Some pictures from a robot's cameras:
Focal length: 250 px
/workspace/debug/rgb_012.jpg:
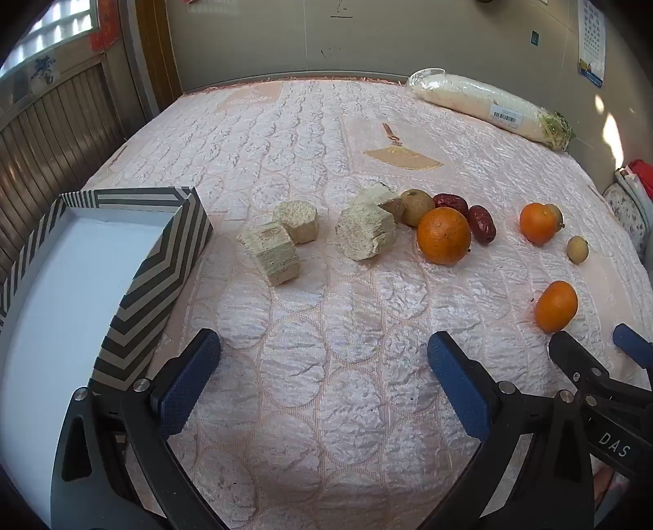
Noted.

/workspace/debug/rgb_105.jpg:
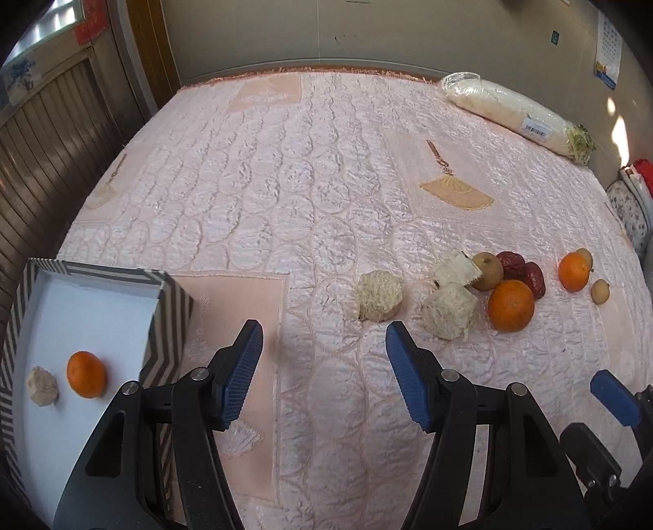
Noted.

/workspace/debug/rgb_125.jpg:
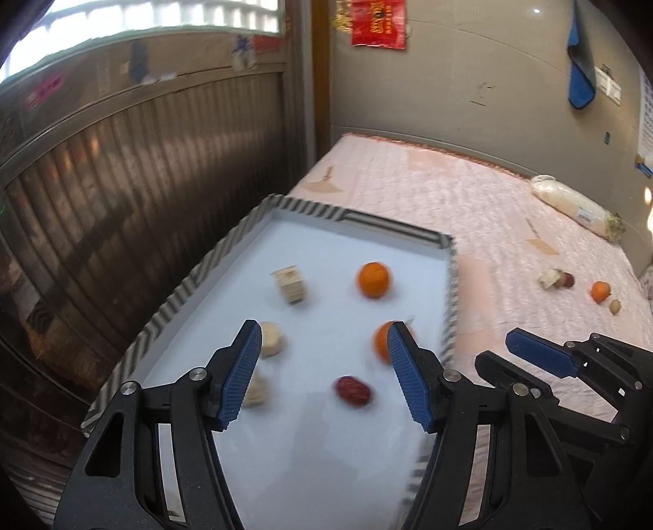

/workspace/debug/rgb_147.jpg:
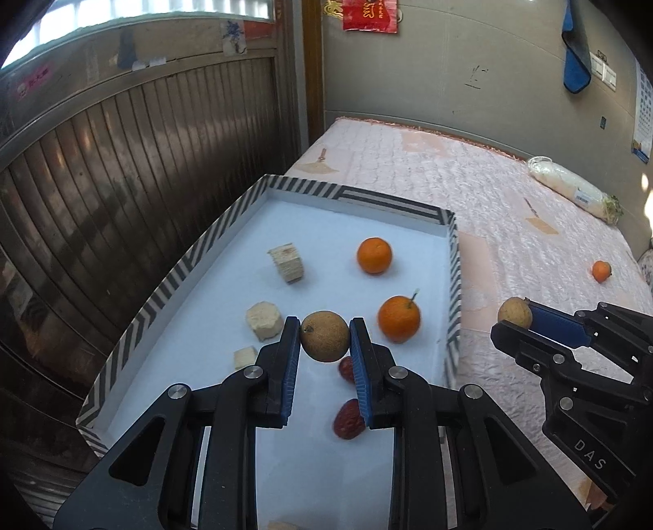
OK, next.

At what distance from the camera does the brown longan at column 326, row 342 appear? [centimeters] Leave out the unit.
10.7
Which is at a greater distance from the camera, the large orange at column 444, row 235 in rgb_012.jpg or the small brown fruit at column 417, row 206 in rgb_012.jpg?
small brown fruit
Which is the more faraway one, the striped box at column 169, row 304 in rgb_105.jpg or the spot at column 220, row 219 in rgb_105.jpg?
spot at column 220, row 219 in rgb_105.jpg
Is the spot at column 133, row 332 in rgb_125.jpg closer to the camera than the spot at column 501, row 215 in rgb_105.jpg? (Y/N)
N
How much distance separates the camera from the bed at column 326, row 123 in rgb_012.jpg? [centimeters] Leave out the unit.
25.6
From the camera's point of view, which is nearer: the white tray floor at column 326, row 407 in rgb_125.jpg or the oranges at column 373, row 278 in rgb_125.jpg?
white tray floor
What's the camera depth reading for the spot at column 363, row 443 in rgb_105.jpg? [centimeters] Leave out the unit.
10.4
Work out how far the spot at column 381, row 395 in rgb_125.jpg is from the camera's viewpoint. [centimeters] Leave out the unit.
16.6
